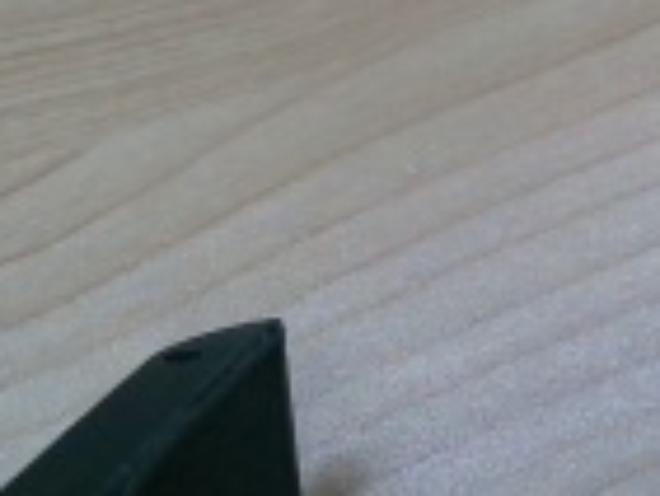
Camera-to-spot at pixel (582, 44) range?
13.7 cm
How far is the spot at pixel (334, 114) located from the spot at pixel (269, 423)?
6.2 cm
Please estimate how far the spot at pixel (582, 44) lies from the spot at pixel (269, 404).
7.6 cm
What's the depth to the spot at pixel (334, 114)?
13.9 cm
